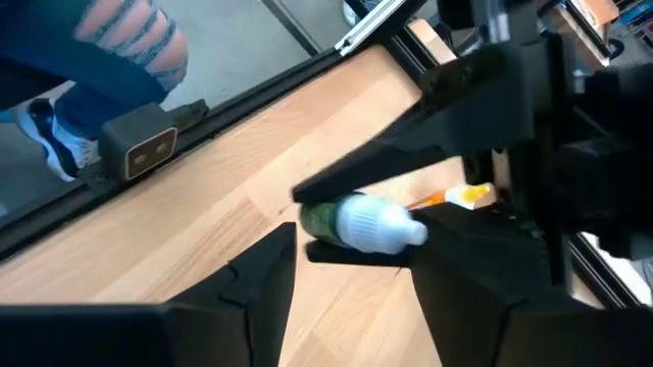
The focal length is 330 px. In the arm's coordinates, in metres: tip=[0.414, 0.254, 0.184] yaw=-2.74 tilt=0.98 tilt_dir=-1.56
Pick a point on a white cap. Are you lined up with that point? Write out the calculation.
White cap: at (386, 226)
Where the gripper would land, going straight down: (356, 238)
Offset right in the picture ≈ -0.002 m
Offset up in the picture ≈ -0.002 m
Picture right, in the arm's axes = (cos(yaw), sin(yaw)) = (cos(-2.74), sin(-2.74)) = (-0.920, -0.391)
Picture up, in the arm's axes = (-sin(yaw), cos(yaw)) = (0.391, -0.920)
Move = offset right · picture right + offset up · picture up = -0.002 · (-0.920, -0.391) + (-0.002) · (0.391, -0.920) = (0.001, 0.003) m
New position = tip + move = (0.414, 0.254) + (0.001, 0.003) = (0.415, 0.257) m
Length of the move = √(0.001² + 0.003²) = 0.003 m
Lined up (within 0.02 m)? 0.003 < 0.02, so yes
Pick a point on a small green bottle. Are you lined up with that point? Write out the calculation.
Small green bottle: at (321, 216)
Where the gripper would land, going straight down: (356, 238)
Offset right in the picture ≈ -0.012 m
Offset up in the picture ≈ 0.006 m
Picture right, in the arm's axes = (cos(yaw), sin(yaw)) = (cos(-2.74), sin(-2.74)) = (-0.920, -0.391)
Picture up, in the arm's axes = (-sin(yaw), cos(yaw)) = (0.391, -0.920)
Move = offset right · picture right + offset up · picture up = -0.012 · (-0.920, -0.391) + 0.006 · (0.391, -0.920) = (0.013, -0.001) m
New position = tip + move = (0.414, 0.254) + (0.013, -0.001) = (0.427, 0.253) m
Length of the move = √(0.013² + (-0.001)²) = 0.013 m
Lined up (within 0.02 m)? 0.013 < 0.02, so yes
